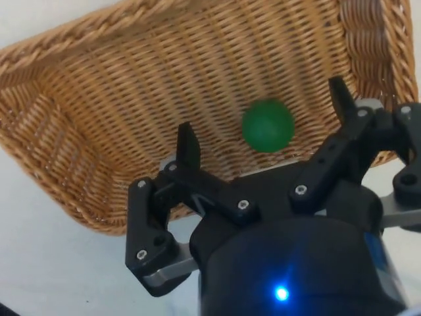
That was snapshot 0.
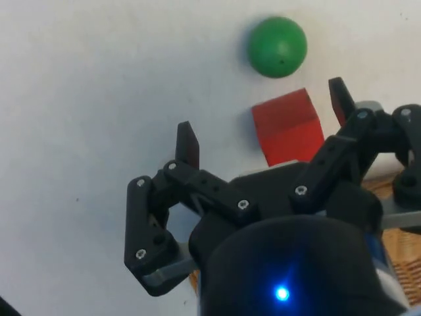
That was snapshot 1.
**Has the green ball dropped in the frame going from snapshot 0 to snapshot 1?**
No

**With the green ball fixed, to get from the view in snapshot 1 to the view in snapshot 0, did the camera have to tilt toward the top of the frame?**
Yes

